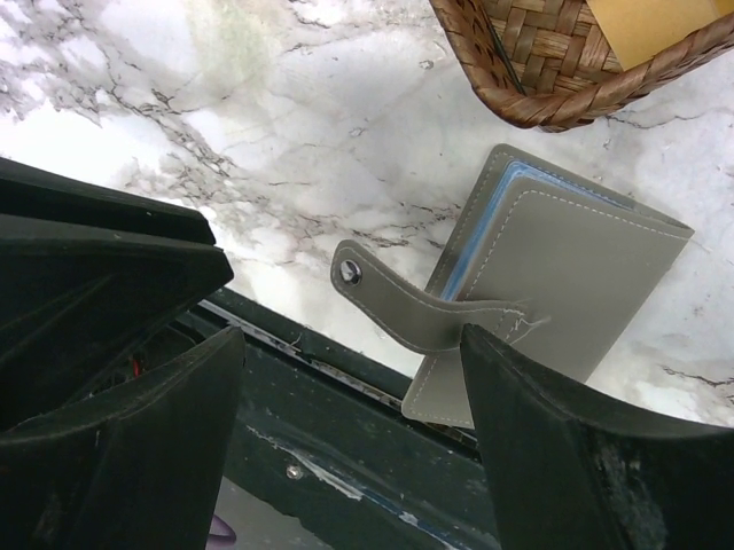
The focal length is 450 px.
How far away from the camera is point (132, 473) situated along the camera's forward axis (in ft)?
0.25

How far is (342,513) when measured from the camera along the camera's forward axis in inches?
11.58

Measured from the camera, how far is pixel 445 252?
0.20 m

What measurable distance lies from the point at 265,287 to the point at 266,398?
0.08 meters

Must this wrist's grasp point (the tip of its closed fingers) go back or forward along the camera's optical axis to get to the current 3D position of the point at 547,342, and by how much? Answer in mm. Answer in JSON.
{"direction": "forward", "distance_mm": 20}

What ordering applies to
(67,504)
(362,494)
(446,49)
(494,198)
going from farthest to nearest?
(362,494), (446,49), (494,198), (67,504)

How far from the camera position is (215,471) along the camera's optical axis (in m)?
0.12

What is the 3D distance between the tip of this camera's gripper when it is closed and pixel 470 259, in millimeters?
48

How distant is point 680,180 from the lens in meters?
0.16

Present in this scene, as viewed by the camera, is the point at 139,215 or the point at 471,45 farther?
the point at 139,215

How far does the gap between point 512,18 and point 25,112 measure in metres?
0.34

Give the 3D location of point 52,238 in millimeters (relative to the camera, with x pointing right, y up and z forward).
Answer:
(-74, 9, 104)

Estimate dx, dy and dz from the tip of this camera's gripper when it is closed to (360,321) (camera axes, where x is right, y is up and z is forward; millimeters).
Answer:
(1, -4, 97)

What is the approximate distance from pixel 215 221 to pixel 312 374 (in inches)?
4.35

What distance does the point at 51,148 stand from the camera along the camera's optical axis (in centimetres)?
32.2

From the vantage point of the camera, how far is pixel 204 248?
137 mm

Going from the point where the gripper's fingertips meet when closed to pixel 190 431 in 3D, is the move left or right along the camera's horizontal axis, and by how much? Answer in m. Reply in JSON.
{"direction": "left", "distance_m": 0.034}

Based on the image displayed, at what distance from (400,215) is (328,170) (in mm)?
44

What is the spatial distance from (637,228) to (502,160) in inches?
2.25

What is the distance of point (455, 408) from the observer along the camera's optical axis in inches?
7.17

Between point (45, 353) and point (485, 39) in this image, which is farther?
point (485, 39)

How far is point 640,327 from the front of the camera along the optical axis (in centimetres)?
18.4

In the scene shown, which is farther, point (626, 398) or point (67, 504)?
point (626, 398)

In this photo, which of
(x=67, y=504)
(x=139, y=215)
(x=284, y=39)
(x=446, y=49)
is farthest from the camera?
(x=284, y=39)

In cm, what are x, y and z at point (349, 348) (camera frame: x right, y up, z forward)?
(-1.2, -4.1, 25.9)

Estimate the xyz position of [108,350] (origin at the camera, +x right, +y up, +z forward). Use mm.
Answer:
(-76, -21, 129)

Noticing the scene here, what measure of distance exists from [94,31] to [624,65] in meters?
0.29
